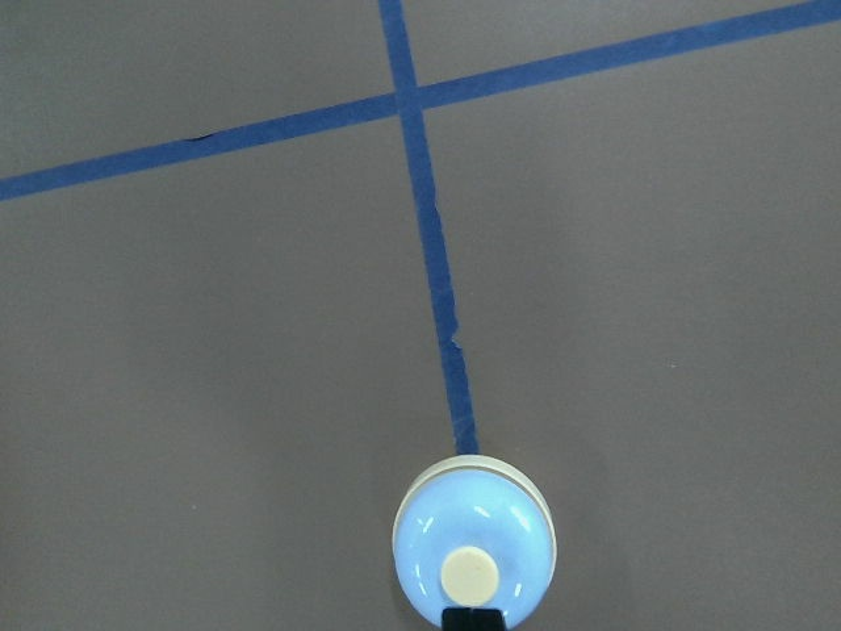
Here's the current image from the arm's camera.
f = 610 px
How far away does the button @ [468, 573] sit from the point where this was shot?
19.7 cm
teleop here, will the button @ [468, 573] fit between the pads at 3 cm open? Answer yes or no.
Yes
